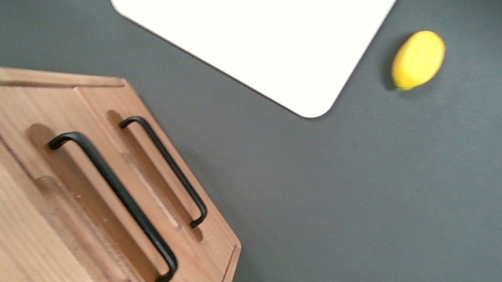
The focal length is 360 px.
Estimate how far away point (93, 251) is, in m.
0.291
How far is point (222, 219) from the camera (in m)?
0.606
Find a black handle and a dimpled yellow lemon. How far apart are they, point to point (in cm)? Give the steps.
Black handle: at (76, 137), depth ≈ 30.8 cm
Dimpled yellow lemon: at (417, 62), depth ≈ 48.3 cm
Difference in the image plane ≈ 39.9 cm
Depth difference = 48.3 − 30.8 = 17.5 cm
Straight-line distance = √(difference in the image plane² + depth difference²) = √(39.9² + 17.5²) = 43.6 cm
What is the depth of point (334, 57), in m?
0.528
